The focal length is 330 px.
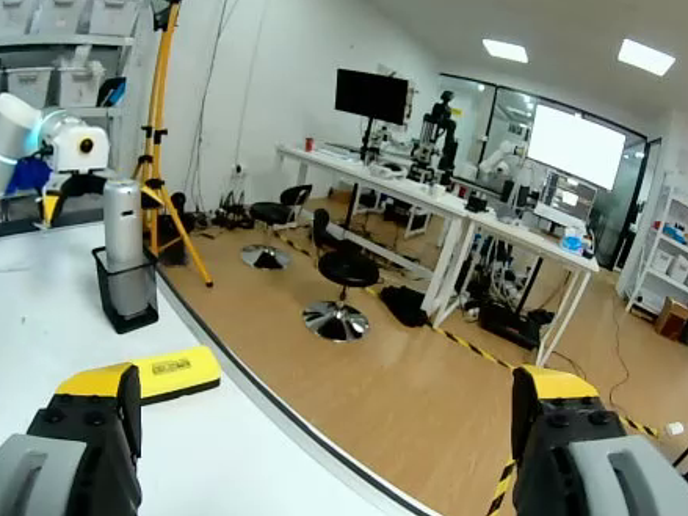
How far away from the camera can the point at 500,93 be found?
4647 millimetres

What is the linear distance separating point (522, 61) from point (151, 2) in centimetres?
473.0

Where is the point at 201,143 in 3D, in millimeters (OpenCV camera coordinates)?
(-1193, -945, 2466)

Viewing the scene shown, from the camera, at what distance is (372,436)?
117.3 cm

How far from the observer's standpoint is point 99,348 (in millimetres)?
327

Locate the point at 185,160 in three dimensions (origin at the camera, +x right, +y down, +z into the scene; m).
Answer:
(-1.301, -0.783, 2.412)

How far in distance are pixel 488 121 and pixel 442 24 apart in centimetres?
192.4

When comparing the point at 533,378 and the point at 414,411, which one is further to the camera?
the point at 414,411

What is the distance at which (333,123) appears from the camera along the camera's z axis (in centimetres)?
362.3

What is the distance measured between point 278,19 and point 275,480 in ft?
10.88

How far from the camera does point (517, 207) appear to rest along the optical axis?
2273 mm

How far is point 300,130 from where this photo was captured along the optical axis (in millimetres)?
3290

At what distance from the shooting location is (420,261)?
2.95m

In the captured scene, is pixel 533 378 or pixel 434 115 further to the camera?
pixel 434 115

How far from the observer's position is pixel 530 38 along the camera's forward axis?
110.91 inches

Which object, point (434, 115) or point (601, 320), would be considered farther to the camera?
point (434, 115)

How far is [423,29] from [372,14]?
860 mm

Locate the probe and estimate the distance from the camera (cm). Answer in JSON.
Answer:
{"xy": [123, 237], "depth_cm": 34.8}

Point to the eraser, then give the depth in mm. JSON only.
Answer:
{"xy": [170, 374], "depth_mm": 310}
